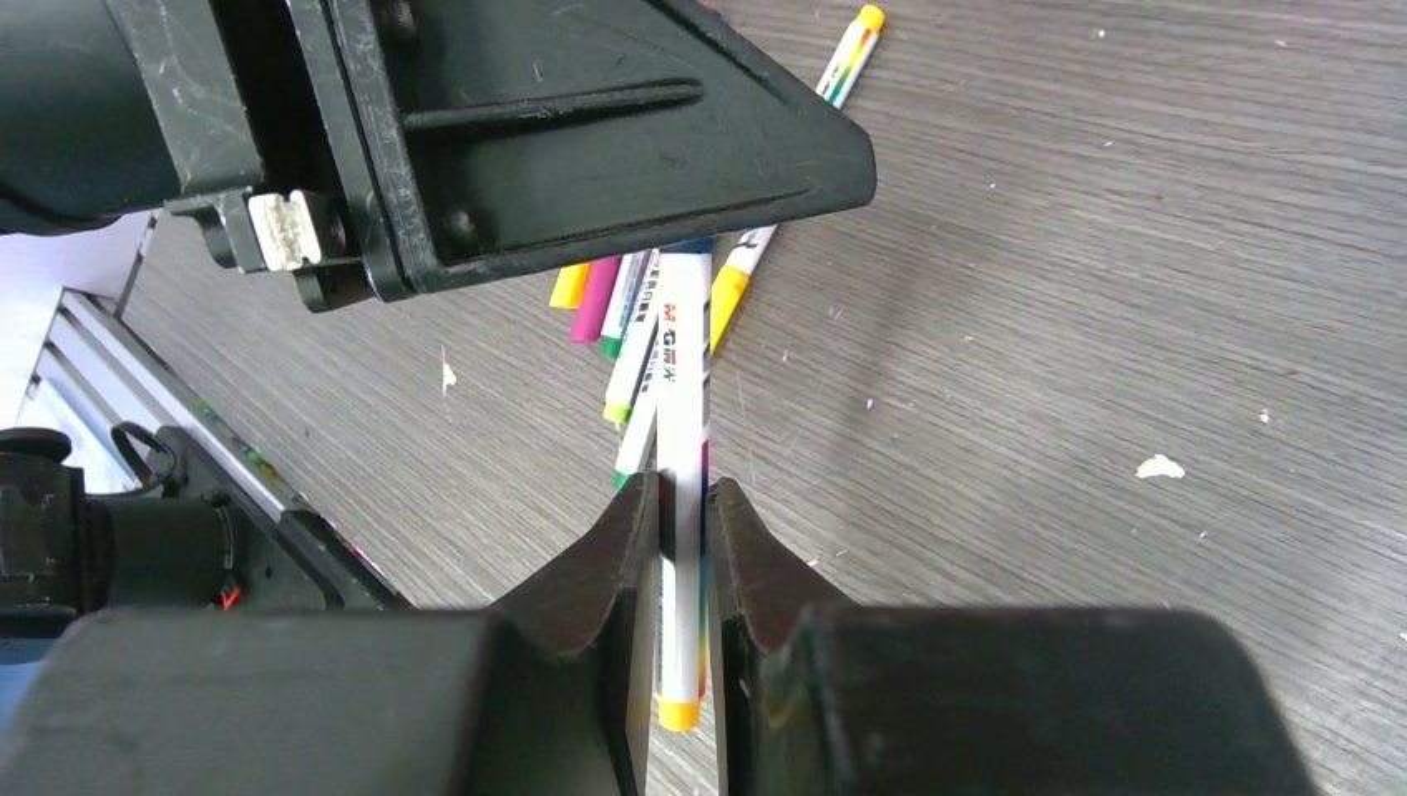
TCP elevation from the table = 10.0 cm
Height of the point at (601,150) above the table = 14.1 cm
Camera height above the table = 23.1 cm
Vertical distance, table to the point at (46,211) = 18.8 cm
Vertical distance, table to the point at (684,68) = 13.6 cm
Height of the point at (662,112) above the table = 13.6 cm
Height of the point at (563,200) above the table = 14.4 cm
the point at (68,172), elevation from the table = 18.9 cm
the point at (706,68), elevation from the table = 13.3 cm
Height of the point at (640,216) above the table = 13.4 cm
